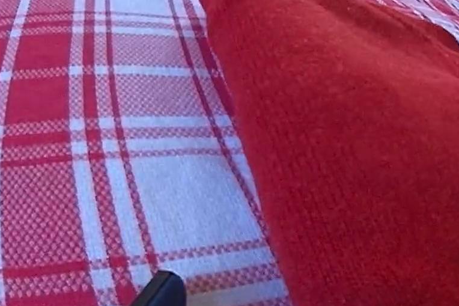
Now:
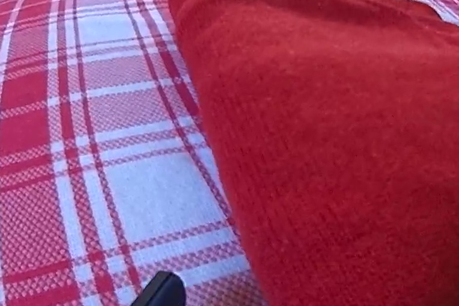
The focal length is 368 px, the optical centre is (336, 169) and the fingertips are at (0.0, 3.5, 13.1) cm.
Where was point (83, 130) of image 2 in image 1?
[108, 110]
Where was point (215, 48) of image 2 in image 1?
[252, 38]
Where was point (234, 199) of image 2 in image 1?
[271, 214]
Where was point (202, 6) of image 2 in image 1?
out of view
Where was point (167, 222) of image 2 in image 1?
[201, 233]
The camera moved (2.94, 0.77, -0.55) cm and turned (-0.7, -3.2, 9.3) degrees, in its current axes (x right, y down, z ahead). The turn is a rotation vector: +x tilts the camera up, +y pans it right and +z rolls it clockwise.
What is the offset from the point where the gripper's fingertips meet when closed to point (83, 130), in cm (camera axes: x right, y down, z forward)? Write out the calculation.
Match in image 1: (108, 110)
Lens distortion: too large to triangulate
Depth ≈ 15.3 cm
Right of the camera ≈ -12.8 cm
Down from the camera ≈ -2.0 cm
Offset = (right, down, depth) − fingertips = (-12.8, -2.0, 15.3) − (0.0, 3.5, 13.1) = (-12.8, -5.5, 2.2) cm
If I closed now, would that point be between the fingertips? no
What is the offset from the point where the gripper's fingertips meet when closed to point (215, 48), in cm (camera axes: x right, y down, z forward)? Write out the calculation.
Match in image 1: (252, 38)
Lens distortion: too large to triangulate
Depth ≈ 15.6 cm
Right of the camera ≈ -5.5 cm
Down from the camera ≈ -5.6 cm
Offset = (right, down, depth) − fingertips = (-5.5, -5.6, 15.6) − (0.0, 3.5, 13.1) = (-5.5, -9.1, 2.5) cm
If I closed now, would that point be between the fingertips? no
